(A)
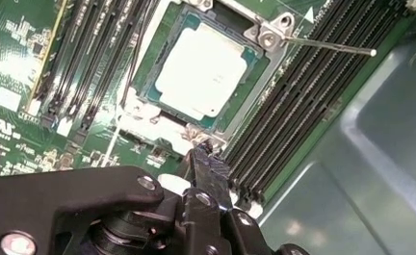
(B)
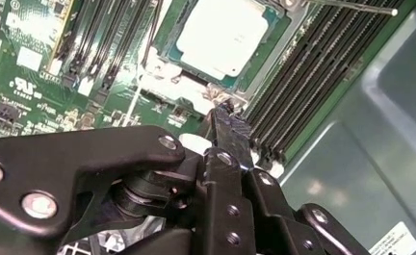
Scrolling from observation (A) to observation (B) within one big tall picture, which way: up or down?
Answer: down
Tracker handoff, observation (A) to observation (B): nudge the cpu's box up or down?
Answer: up
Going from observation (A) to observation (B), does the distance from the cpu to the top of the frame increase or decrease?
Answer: decrease
